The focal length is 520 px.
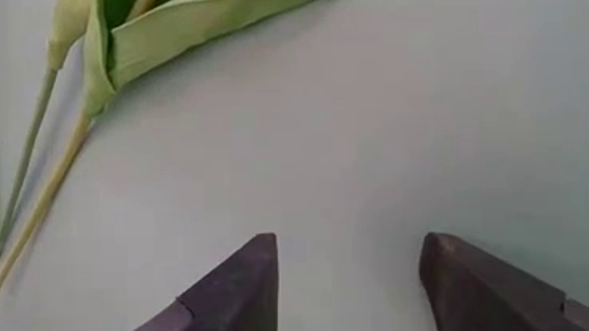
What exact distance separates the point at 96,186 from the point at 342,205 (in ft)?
0.431

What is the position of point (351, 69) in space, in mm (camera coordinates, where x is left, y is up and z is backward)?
(-13, 22, -118)

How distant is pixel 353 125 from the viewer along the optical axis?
0.394ft

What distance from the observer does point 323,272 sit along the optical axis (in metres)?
0.134

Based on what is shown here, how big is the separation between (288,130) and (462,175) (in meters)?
0.049

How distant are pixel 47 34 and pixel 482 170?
0.658 feet

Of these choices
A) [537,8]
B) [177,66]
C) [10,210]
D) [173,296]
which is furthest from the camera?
[10,210]

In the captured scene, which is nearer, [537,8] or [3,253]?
[537,8]

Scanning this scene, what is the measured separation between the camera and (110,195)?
21.0 cm

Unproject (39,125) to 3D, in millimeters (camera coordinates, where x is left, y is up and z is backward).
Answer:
(121, 19, -249)

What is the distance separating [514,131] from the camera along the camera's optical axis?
94 millimetres

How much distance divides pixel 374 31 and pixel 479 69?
0.085 ft

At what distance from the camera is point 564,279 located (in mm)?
91

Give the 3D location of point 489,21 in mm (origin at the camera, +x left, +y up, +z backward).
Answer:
(-36, 27, -95)

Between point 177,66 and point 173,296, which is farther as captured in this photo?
point 173,296

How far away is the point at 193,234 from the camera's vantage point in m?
0.173

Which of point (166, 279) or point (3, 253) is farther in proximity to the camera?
point (3, 253)

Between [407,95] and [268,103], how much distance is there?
4.3 cm

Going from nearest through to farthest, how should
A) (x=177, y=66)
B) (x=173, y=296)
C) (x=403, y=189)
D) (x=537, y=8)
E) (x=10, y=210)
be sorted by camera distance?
(x=537, y=8) → (x=403, y=189) → (x=177, y=66) → (x=173, y=296) → (x=10, y=210)

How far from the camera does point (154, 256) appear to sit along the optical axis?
0.194 m

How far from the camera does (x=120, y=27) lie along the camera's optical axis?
0.150 meters

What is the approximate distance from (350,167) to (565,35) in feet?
0.178

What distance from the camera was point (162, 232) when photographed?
0.187 meters
